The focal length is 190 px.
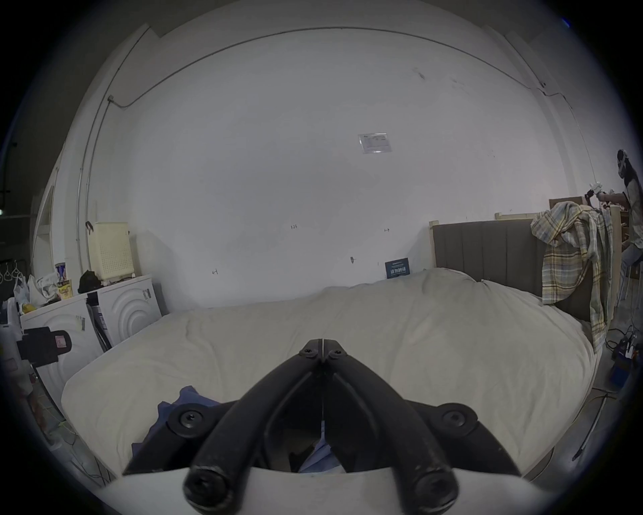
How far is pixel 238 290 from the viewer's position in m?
1.26

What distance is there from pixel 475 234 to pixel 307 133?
1.22 meters

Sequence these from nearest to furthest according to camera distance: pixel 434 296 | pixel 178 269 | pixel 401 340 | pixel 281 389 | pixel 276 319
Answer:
pixel 281 389
pixel 401 340
pixel 434 296
pixel 276 319
pixel 178 269

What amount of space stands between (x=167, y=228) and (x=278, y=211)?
3.207 feet

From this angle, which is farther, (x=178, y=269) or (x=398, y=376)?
(x=178, y=269)

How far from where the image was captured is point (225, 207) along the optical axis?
3.956ft

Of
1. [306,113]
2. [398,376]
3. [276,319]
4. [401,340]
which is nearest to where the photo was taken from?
[398,376]

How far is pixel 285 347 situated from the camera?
60.1 centimetres

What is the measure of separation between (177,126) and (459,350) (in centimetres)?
233.4

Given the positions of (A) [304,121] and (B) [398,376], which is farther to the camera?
(A) [304,121]

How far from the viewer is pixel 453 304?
1.973ft

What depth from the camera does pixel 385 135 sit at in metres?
1.17

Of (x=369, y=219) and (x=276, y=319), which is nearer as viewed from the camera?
(x=276, y=319)

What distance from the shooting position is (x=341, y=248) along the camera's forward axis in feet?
4.07

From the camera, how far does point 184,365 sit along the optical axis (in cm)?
48.7

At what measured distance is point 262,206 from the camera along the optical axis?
1210mm

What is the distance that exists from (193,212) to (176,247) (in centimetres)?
31.2

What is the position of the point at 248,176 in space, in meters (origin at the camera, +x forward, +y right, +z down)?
(1.188, -0.507, -0.568)

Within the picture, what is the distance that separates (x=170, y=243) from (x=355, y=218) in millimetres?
1450

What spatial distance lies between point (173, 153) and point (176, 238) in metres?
0.76

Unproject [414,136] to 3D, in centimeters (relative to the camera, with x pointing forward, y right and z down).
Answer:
(116.4, 71.9, -93.8)

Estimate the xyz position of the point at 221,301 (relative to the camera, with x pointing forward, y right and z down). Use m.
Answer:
(1.267, -0.742, 0.328)

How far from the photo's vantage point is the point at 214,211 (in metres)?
1.21
